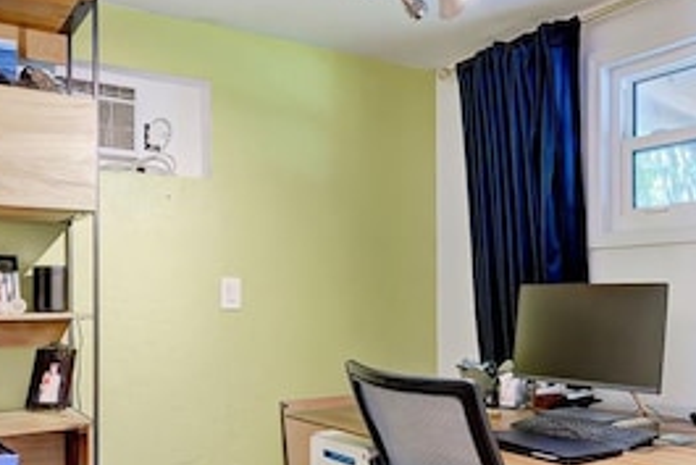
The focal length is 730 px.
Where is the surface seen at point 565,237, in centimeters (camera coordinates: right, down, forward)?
(81, 3, 273)

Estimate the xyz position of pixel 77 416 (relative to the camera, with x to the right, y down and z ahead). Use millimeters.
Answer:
(-847, 580, 2248)

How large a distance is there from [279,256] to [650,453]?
168 centimetres

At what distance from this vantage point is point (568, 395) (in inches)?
98.5

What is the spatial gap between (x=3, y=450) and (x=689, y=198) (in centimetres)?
235

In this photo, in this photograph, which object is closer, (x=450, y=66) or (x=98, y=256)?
(x=98, y=256)

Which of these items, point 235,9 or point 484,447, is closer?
point 484,447

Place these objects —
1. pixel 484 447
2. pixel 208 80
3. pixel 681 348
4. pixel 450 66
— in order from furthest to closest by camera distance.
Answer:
pixel 450 66 → pixel 208 80 → pixel 681 348 → pixel 484 447

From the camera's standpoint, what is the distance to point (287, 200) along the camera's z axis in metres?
3.11

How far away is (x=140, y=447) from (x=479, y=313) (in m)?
1.47

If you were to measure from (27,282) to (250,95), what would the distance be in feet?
3.80

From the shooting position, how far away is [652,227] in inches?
101

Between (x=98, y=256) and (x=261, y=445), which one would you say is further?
(x=261, y=445)

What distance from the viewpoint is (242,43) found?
303 cm

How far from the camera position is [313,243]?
317cm

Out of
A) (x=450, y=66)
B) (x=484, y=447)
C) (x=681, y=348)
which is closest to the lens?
(x=484, y=447)

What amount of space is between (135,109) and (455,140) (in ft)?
4.82

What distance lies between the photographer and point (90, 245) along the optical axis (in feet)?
8.68

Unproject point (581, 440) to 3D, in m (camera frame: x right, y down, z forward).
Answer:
(0.62, 0.56, 1.94)

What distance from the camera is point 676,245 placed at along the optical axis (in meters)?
2.46

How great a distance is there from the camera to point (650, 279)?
2540 millimetres

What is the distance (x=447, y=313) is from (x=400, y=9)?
4.64 feet

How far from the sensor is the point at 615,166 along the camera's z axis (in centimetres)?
273
